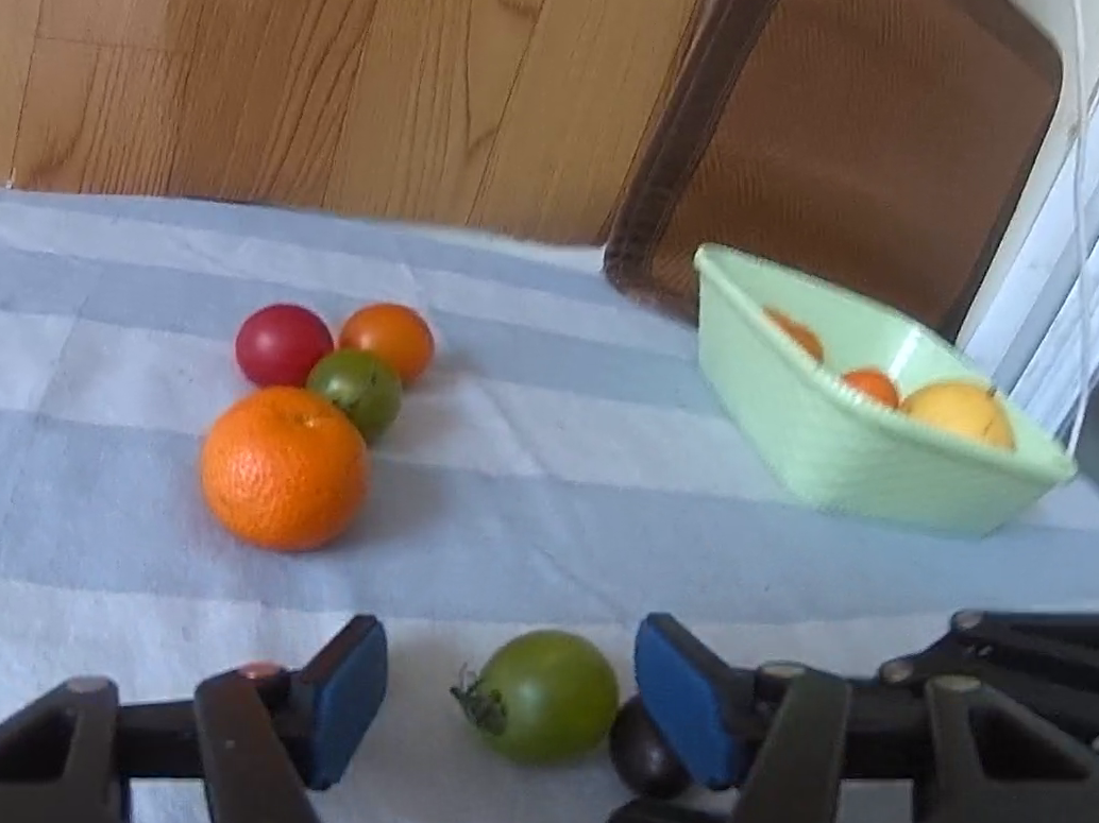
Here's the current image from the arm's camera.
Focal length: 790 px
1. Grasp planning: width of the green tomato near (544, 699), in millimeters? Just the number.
29
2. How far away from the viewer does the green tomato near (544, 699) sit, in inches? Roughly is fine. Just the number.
6
